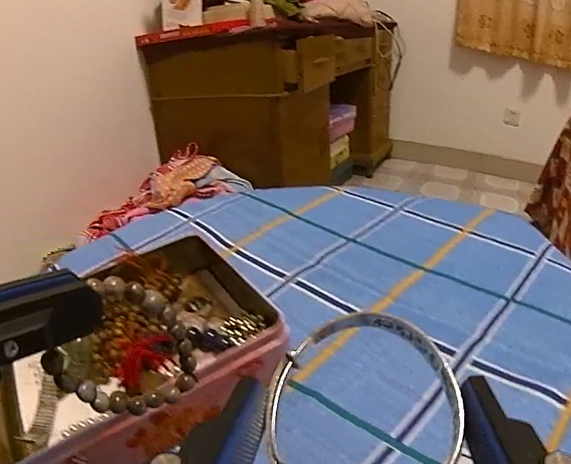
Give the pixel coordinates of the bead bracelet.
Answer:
(131, 403)

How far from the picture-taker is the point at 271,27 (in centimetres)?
107.6

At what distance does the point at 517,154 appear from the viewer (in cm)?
192.8

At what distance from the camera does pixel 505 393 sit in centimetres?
20.8

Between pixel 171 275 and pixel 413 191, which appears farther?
pixel 413 191

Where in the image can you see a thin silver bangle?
(371,320)

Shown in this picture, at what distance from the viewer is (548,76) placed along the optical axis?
1643 millimetres

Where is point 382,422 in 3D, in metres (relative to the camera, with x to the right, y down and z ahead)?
(0.053, 0.109, 0.213)

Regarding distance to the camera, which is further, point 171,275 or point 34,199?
point 34,199

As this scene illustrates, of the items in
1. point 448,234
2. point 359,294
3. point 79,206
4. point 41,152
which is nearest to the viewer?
point 359,294

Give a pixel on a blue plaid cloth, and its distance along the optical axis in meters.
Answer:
[438,292], 0.302 meters

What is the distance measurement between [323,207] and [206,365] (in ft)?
0.875

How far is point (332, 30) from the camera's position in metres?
1.330

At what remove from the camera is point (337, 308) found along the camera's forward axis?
305mm

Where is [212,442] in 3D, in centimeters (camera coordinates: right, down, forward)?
(-1.8, 4.7, 8.3)

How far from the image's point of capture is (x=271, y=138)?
126.1cm

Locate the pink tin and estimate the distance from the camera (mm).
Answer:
(157,432), 202 mm

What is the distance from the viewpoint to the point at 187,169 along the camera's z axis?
1.277 m

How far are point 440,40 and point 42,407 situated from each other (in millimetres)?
2191

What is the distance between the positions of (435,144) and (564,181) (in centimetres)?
124.0

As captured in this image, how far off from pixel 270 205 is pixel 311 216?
0.175ft
